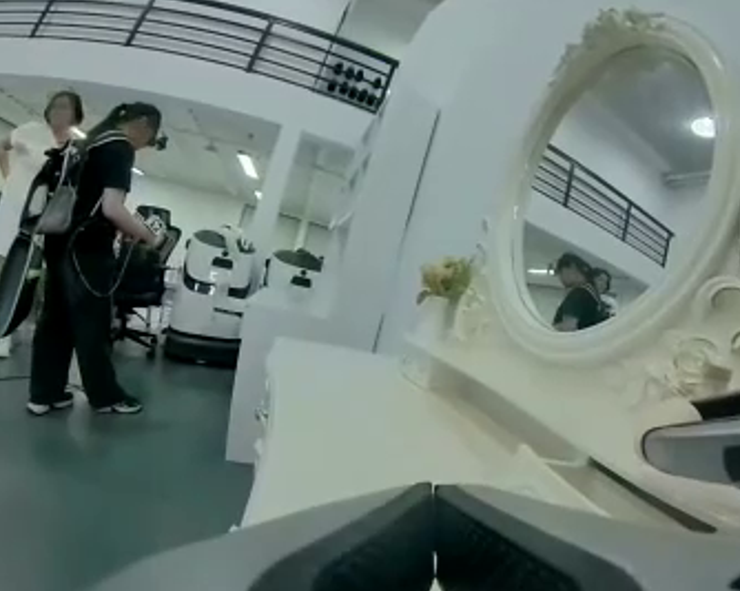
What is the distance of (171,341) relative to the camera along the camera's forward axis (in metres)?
2.55

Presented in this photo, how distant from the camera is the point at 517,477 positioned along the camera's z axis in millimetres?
236

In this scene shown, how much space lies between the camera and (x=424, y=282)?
0.87 meters

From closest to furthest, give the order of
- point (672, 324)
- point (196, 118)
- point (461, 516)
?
point (461, 516) < point (672, 324) < point (196, 118)

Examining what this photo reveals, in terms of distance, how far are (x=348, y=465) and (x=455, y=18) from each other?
256.7cm

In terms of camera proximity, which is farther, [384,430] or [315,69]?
[315,69]

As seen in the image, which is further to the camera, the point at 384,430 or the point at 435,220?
the point at 435,220

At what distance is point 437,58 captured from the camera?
1.93 m

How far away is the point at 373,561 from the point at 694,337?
401mm

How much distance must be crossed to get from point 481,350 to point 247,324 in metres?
1.08

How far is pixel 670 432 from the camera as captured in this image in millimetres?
126

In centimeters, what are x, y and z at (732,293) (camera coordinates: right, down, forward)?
(37.3, -1.2, 22.8)

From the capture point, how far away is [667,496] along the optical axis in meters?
0.16

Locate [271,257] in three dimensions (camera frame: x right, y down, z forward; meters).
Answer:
(-0.842, -0.325, 2.857)

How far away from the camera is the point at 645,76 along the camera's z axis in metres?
0.41

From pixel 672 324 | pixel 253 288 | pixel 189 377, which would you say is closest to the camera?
pixel 672 324

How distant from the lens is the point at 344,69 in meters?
3.64

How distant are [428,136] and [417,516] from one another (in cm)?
168.2

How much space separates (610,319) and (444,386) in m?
0.34

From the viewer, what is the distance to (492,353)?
2.069 feet

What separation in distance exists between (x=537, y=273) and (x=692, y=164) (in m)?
0.35

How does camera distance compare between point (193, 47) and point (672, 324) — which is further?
point (193, 47)

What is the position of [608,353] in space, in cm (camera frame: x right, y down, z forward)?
(31.1, 7.2, 36.6)
